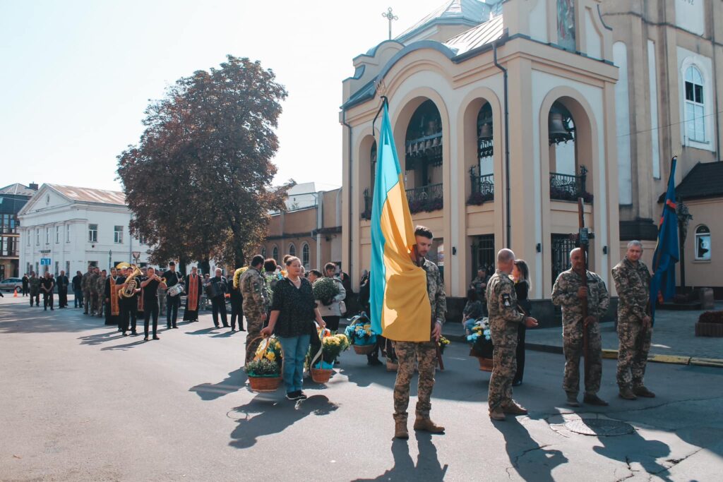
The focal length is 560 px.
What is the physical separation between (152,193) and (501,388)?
25332 mm

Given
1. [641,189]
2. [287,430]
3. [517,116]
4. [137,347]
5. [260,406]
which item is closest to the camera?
[287,430]

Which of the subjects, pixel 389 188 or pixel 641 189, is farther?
pixel 641 189

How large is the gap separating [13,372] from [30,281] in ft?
87.0

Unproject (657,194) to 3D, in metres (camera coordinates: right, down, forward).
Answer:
(13.11, -2.06, 24.81)

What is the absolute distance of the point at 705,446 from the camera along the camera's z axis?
5.29 m

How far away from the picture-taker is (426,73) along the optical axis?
1933 cm

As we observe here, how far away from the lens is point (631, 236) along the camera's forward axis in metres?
23.5

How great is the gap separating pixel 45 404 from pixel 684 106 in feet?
93.9

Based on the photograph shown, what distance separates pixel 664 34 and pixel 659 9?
132 centimetres

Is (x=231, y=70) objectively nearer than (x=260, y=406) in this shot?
No

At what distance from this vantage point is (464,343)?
13.8 metres

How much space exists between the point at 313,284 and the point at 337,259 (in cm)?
1996

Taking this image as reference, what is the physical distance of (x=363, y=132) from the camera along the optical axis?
22.6 meters

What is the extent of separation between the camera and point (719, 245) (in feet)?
76.3

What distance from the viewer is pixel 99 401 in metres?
7.21

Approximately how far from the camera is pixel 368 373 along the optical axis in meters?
9.25

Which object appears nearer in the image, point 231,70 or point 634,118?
point 634,118

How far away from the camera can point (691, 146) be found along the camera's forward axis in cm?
2648

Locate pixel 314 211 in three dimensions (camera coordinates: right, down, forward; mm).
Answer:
(-2707, -1710, 32312)

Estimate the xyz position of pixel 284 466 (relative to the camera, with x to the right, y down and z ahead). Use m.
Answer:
(-0.66, 1.93, 4.79)

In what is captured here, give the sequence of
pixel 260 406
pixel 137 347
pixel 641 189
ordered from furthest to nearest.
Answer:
pixel 641 189 > pixel 137 347 > pixel 260 406

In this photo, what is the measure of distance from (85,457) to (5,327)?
51.7 ft
